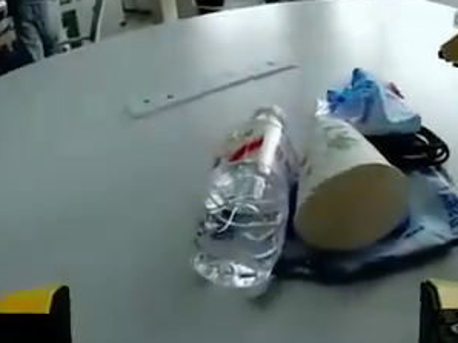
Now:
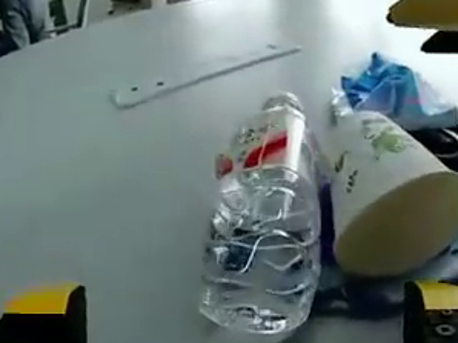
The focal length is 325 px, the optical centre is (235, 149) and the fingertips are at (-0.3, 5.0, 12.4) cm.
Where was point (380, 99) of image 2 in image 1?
[350, 109]
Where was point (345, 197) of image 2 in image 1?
[302, 187]
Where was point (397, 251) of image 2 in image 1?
[346, 230]
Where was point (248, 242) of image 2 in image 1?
[231, 219]
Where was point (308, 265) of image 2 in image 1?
[275, 237]
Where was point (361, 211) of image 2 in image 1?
[309, 196]
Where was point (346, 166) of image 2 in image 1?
[308, 163]
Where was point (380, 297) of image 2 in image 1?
[339, 268]
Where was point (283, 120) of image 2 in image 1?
[263, 127]
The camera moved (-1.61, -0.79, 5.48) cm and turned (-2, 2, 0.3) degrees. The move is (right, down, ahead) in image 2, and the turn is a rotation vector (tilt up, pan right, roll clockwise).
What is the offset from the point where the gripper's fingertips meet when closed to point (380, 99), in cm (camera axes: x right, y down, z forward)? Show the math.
Same point in image 1: (350, 109)
Lens distortion: too large to triangulate
Depth ≈ 23.6 cm
Right of the camera ≈ 11.4 cm
Down from the camera ≈ -4.0 cm
From the fingertips = (right, down, depth) - fingertips = (11.4, -4.0, 23.6) - (-0.3, 5.0, 12.4) = (11.7, -9.0, 11.2) cm
Between the fingers? no
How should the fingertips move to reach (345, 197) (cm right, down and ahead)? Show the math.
Same point in image 1: (302, 187)
Lens distortion: small
With the camera's turn undone = (302, 187) rotated by (2, -2, -0.3) degrees = (290, 175)
Disparity in x = 290 - 345 = -55 px
Pixels from centre = 290 - 235 = 55 px
Depth = (focal length × move right - pixels from centre × move ahead) / disparity = (325 × (-1.61) - 55 × 5.48) / (-55) = (-523.25 - 301.4) / (-55) = -824.65 / (-55) = 15.0 cm
Right of the camera ≈ 5.3 cm
Down from the camera ≈ 2.3 cm
From the fingertips = (right, down, depth) - fingertips = (5.3, 2.3, 15.0) - (-0.3, 5.0, 12.4) = (5.6, -2.7, 2.6) cm
Between the fingers? no
